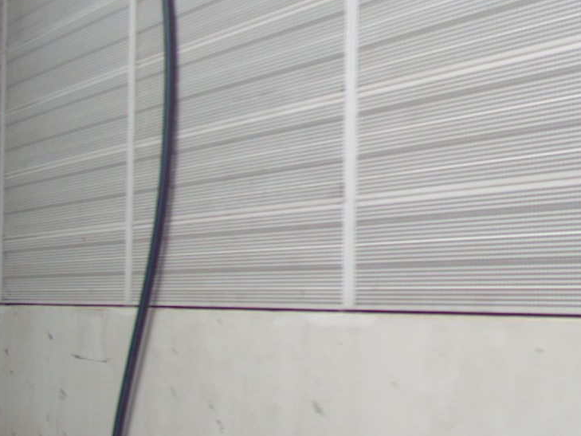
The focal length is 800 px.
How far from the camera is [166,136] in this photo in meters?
4.82

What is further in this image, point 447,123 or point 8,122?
point 8,122

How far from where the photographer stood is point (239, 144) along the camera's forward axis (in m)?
4.42

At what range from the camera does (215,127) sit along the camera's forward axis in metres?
4.55

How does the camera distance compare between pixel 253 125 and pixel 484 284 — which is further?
pixel 253 125

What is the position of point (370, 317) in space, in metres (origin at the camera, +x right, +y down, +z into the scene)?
(0.37, 0.44, 3.58)

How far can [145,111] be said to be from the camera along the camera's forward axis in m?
5.15

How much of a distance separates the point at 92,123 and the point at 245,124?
163 cm

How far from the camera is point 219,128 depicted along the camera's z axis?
4.57m

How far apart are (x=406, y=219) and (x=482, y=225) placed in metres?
0.43

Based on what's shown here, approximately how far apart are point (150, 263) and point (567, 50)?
9.70 feet

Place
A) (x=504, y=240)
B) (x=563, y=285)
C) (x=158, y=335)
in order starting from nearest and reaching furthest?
(x=563, y=285)
(x=504, y=240)
(x=158, y=335)

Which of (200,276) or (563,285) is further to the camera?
(200,276)

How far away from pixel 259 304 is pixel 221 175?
0.77 meters

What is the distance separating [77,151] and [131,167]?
0.77 metres

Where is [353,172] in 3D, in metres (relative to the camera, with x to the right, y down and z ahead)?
(0.30, -0.20, 3.74)

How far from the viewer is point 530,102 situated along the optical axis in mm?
2996

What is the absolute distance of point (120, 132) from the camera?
209 inches

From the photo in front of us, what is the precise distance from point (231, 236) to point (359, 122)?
42.0 inches

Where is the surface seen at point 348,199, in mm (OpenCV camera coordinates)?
(283, -84, 3767)

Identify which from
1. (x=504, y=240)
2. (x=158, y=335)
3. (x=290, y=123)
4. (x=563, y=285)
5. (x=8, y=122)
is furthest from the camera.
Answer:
(x=8, y=122)

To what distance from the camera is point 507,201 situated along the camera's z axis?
307 centimetres

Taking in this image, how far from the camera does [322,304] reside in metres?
3.83
